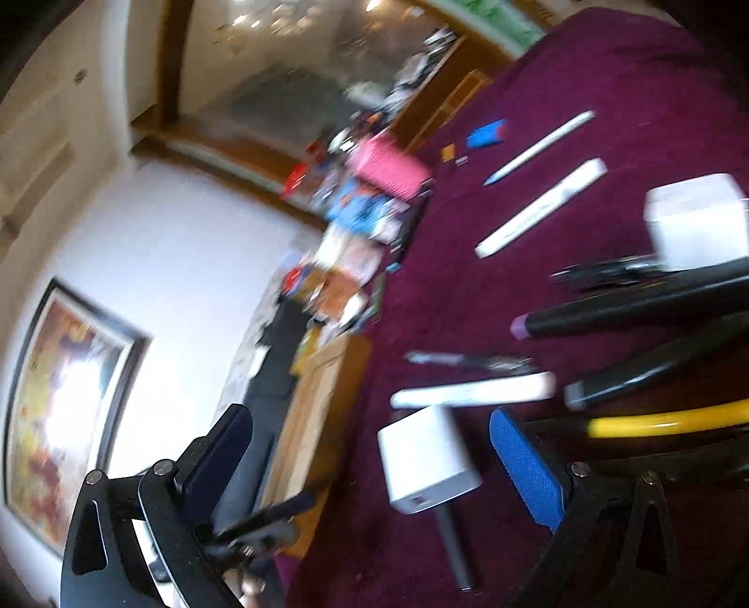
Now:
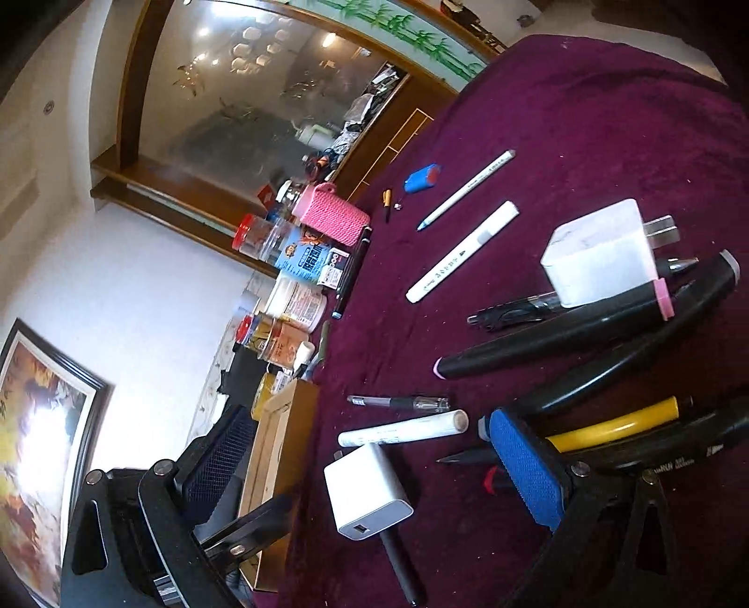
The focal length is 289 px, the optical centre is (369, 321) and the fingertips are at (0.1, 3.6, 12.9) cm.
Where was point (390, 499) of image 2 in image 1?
[455, 469]
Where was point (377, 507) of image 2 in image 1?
[440, 479]
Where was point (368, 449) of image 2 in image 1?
[432, 412]
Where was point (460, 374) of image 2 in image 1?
[549, 332]
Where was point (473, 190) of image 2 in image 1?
[550, 146]
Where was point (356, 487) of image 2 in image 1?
[417, 454]
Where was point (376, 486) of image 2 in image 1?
[439, 454]
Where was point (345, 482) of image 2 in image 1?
[404, 448]
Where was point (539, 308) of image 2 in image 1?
[634, 270]
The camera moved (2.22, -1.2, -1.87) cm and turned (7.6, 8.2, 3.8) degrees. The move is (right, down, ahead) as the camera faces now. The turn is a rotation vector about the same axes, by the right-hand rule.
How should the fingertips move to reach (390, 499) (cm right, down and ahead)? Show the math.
Same point in image 1: (455, 469)
Lens distortion: too large to triangulate
Depth by eye ≈ 13.8 cm
Right of the camera ≈ 1.2 cm
Down from the camera ≈ 9.9 cm
From the fingertips = (right, down, depth) - fingertips = (1.2, 9.9, 13.8) - (0.1, 3.6, 12.9) = (1.1, 6.3, 0.9) cm
Between the fingers? no
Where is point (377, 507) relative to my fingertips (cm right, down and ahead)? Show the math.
Same point in image 1: (440, 479)
Lens distortion: too large to triangulate
Depth by eye ≈ 13.8 cm
Right of the camera ≈ 0.4 cm
Down from the camera ≈ 10.5 cm
From the fingertips = (right, down, depth) - fingertips = (0.4, 10.5, 13.8) - (0.1, 3.6, 12.9) = (0.3, 6.9, 0.9) cm
Between the fingers? no
